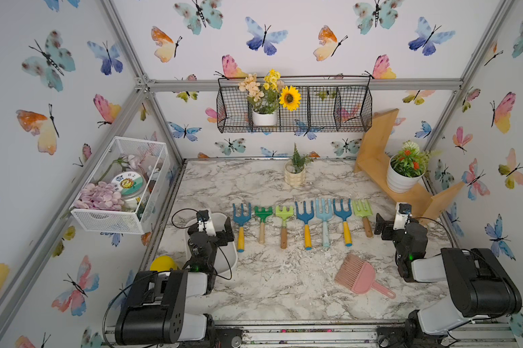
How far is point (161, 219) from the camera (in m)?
1.08
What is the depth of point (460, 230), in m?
1.01
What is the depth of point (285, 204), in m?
1.08
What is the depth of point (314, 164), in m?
1.22
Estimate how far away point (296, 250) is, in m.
0.94
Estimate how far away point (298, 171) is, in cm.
109.4
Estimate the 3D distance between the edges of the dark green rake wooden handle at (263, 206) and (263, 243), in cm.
15.3
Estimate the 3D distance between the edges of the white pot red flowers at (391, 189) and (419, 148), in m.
0.18
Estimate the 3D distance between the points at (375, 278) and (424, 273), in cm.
25.4
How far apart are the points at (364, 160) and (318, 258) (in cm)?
48.0
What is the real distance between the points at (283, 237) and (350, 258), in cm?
25.6
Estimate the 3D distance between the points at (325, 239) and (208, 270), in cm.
43.4
